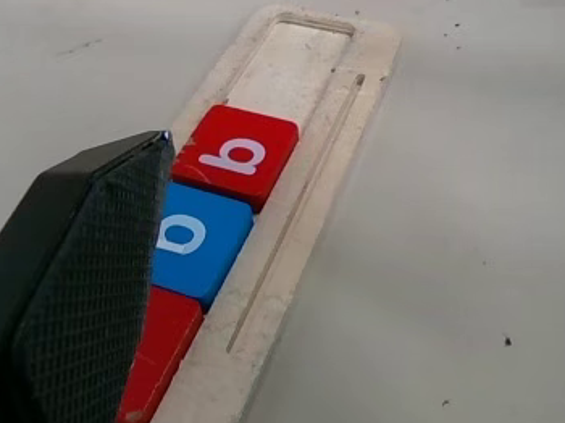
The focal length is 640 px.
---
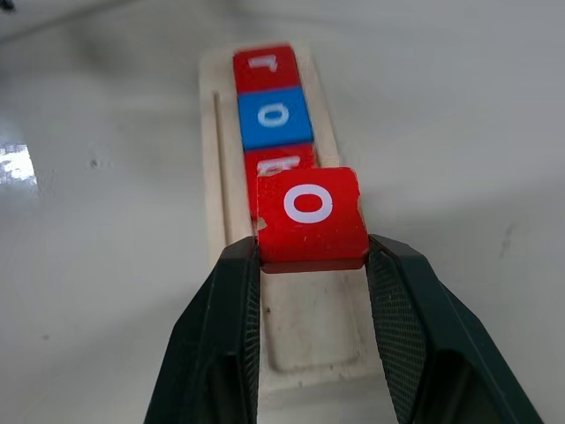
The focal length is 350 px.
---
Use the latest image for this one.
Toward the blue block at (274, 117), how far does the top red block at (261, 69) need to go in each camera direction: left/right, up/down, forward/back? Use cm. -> right 0.6 centimetres, down 2.7 centimetres, back 1.3 centimetres
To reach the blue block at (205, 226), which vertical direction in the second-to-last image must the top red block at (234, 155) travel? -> down
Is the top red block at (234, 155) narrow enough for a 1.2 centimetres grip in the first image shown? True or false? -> false
